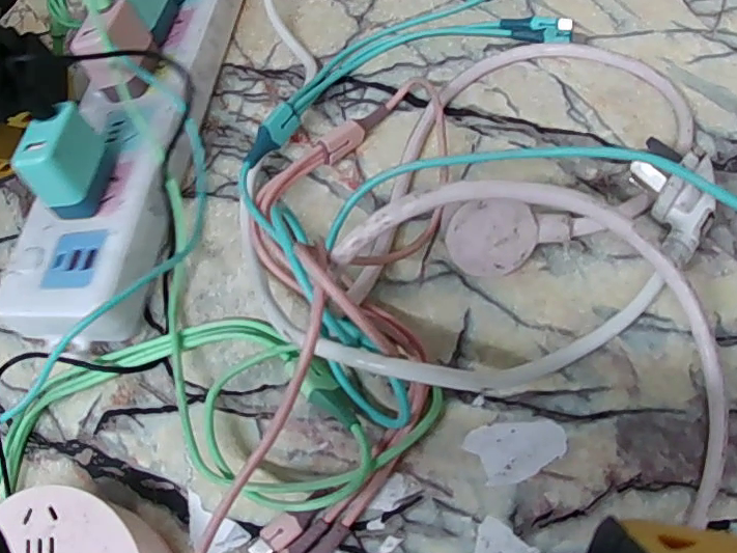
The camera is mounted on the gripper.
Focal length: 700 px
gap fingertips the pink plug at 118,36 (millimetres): 355
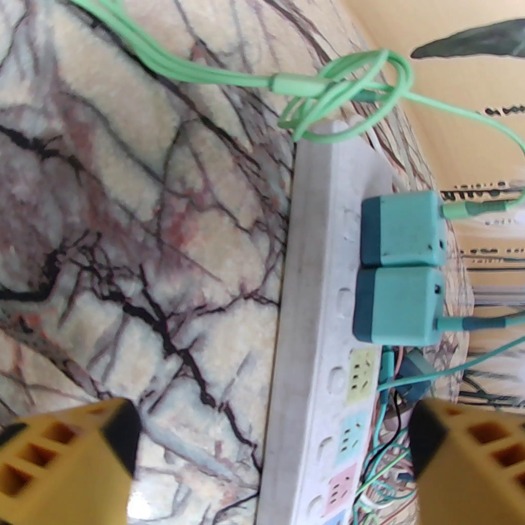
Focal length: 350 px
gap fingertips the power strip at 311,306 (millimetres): 79
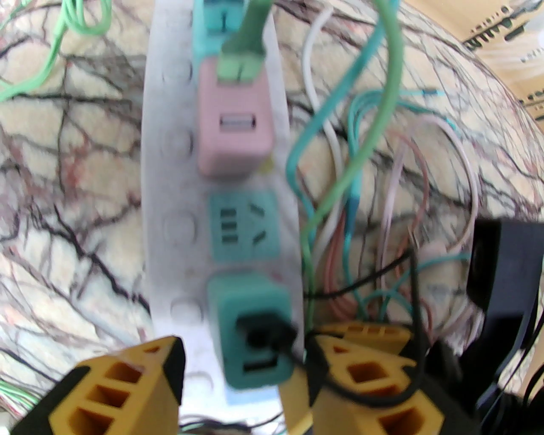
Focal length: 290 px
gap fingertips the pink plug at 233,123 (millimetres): 75
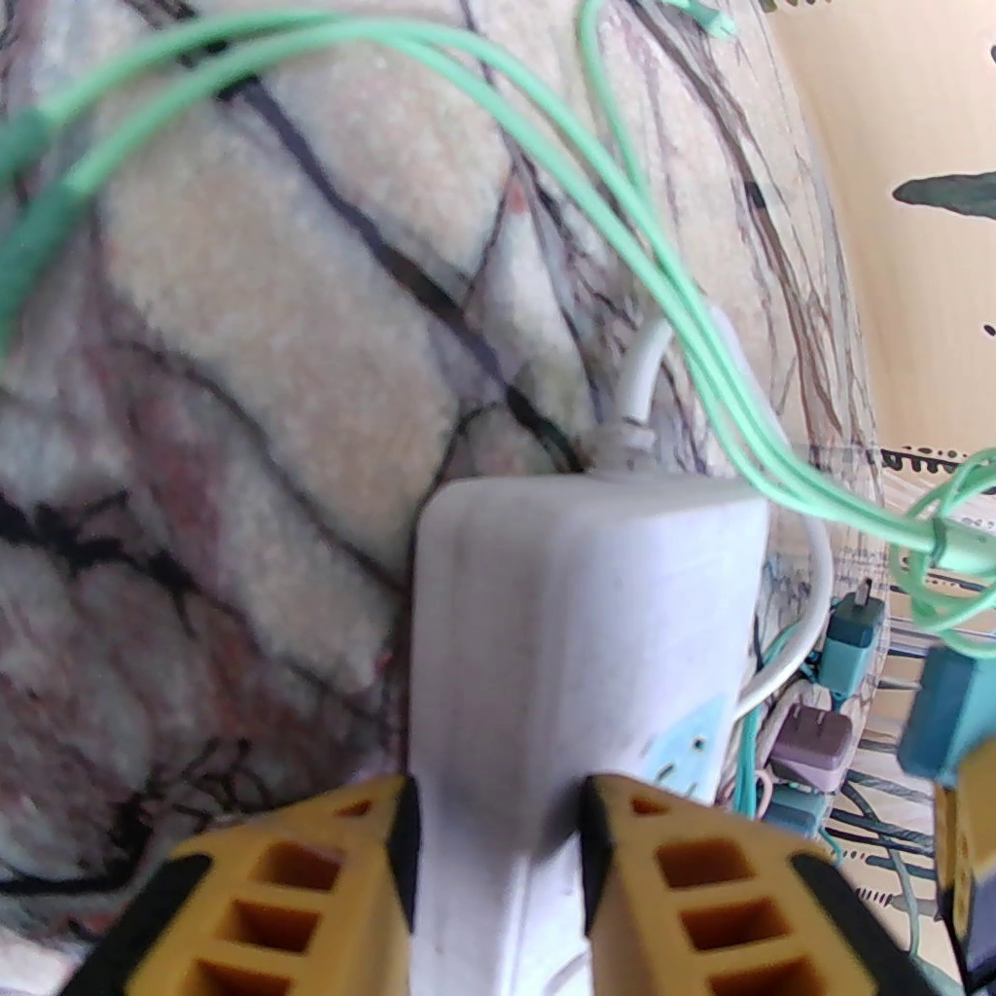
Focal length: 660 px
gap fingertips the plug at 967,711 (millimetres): 144
